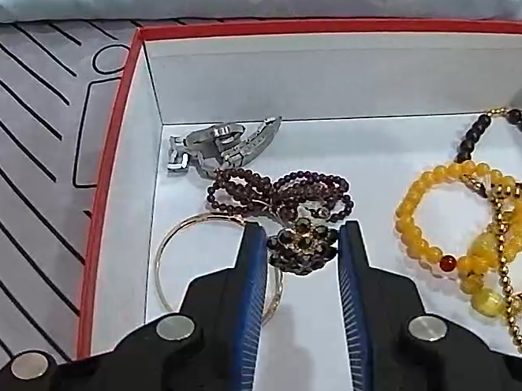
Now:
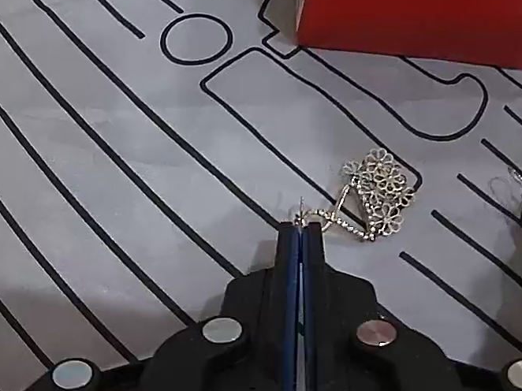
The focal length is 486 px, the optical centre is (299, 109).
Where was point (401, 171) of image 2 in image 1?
out of view
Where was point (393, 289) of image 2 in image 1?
out of view
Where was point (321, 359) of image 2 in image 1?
on the gripper
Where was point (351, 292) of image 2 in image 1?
on the gripper
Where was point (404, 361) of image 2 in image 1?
on the gripper
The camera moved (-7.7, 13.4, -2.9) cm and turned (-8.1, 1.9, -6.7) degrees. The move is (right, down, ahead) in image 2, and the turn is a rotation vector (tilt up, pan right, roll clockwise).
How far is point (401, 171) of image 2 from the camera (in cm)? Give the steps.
In image 1: out of view, so can't triangulate
Depth ≈ 15.6 cm
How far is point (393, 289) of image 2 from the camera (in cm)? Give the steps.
In image 1: out of view, so can't triangulate
Depth ≈ 13.4 cm
